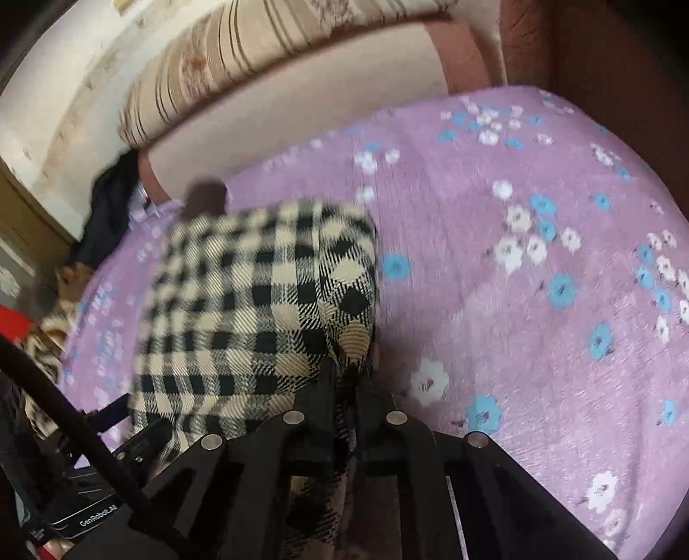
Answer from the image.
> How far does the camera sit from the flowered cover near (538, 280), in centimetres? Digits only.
14.8
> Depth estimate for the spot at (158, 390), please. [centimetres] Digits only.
15.2
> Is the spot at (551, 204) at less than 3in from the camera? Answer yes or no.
no
